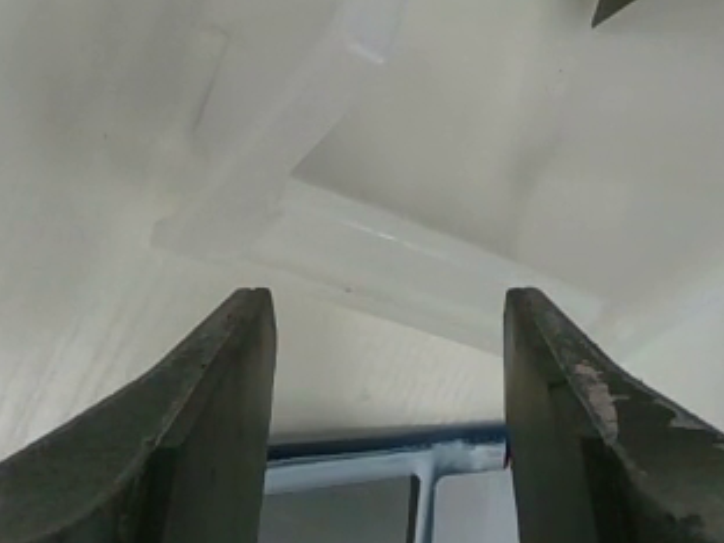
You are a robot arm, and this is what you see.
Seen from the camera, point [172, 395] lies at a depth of 10.2 centimetres.
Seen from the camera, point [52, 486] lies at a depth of 8.1 centimetres.
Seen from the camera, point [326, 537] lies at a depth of 25.2 centimetres.
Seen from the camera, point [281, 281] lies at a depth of 24.7 centimetres.
